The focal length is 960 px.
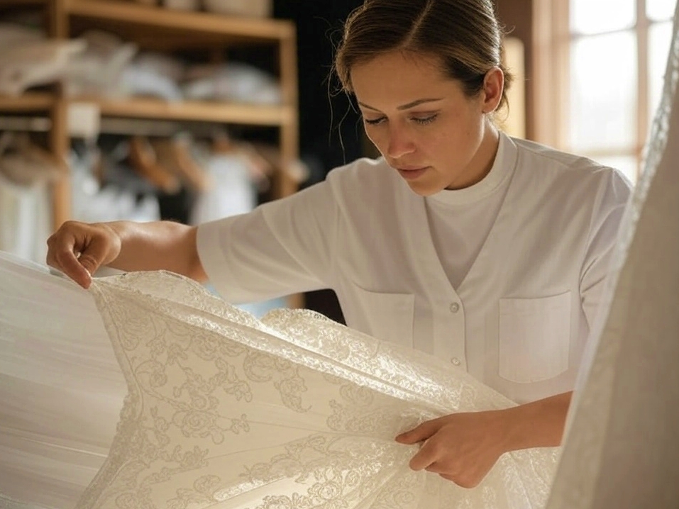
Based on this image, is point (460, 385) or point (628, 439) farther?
point (460, 385)

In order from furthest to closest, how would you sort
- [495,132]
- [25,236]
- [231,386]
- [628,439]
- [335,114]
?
[335,114] → [25,236] → [495,132] → [231,386] → [628,439]

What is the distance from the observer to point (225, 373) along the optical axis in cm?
120

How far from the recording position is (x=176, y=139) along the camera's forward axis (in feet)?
12.6

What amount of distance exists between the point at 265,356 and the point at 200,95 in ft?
8.90

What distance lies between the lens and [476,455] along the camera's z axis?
1154mm

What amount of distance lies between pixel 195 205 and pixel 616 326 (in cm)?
317

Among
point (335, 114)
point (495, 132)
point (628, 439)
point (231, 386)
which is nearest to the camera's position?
point (628, 439)

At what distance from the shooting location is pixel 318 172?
4.21m

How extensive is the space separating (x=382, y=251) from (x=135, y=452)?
56 centimetres

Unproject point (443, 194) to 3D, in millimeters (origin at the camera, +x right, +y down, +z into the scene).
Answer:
(167, -96, 1530)

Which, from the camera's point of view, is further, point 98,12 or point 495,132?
point 98,12

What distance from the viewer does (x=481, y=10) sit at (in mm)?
1395

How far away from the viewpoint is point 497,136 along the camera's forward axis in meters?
1.53

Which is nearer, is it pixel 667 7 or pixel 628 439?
pixel 628 439

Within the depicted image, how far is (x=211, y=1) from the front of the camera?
3826 millimetres

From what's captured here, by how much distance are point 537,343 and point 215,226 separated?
0.58 meters

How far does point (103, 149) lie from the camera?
3920 mm

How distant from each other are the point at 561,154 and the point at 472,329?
12.2 inches

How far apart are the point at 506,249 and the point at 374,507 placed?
0.47 metres

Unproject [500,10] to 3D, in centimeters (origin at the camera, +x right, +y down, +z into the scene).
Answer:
(62, -93, 367)

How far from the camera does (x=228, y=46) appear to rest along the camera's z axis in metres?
4.17

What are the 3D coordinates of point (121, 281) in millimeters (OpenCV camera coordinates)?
(-286, 35, 1260)
